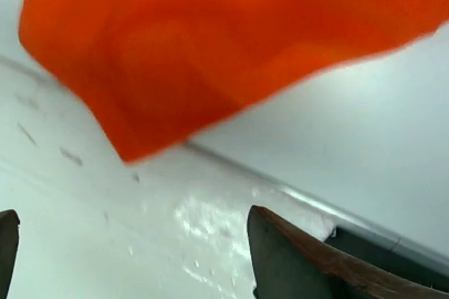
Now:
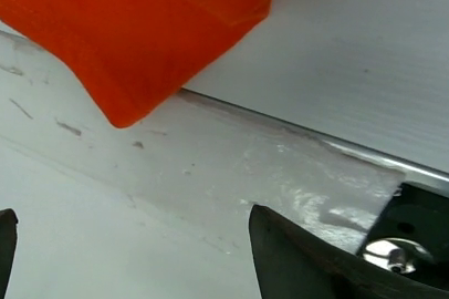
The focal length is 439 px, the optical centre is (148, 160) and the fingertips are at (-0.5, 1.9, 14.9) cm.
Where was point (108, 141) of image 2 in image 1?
[106, 171]
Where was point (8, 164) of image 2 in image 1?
out of view
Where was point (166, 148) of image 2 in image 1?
[158, 182]
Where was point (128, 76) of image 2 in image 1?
[142, 124]
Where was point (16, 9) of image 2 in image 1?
[62, 62]
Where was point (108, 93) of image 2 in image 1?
[122, 135]
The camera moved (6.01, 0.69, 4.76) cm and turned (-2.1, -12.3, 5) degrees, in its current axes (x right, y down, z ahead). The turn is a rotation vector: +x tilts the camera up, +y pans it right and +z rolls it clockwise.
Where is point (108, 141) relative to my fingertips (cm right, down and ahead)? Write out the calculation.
In image 1: (106, 171)
Lens distortion: small
Corrected for the turn = (106, 171) rotated by (2.1, 12.3, -5) degrees = (201, 154)
Shift in x = 201 - 108 = 93 px
Pixels from centre = 201 - 148 = 53 px
Depth = (focal length * move right - pixels from centre * move ahead) / shift = (439 * 6.01 - 53 * 4.76) / 93 = (2638.39 - 252.28) / 93 = 2386.11 / 93 = 25.7 cm
Right of the camera = (x - centre x) * depth / focal length = (108 - 148) * 25.7 / 439 = -2.3 cm
Down from the camera = (y - centre y) * depth / focal length = (141 - 160) * 25.7 / 439 = -1.1 cm
From the fingertips = (right, down, depth) - fingertips = (-2.3, -1.1, 25.7) - (-0.5, 1.9, 14.9) = (-1.8, -3.0, 10.8) cm
Would closing now pinch that exact spot? no
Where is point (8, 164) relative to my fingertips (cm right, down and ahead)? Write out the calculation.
In image 1: out of view, so can't triangulate
Estimated depth ≈ 32.9 cm
Right of the camera = (x - centre x) * depth / focal length = (8 - 148) * 32.9 / 439 = -10.5 cm
Down from the camera = (y - centre y) * depth / focal length = (164 - 160) * 32.9 / 439 = 0.3 cm
From the fingertips = (right, down, depth) - fingertips = (-10.5, 0.3, 32.9) - (-0.5, 1.9, 14.9) = (-10.0, -1.6, 18.0) cm
Would closing now pinch that exact spot? no
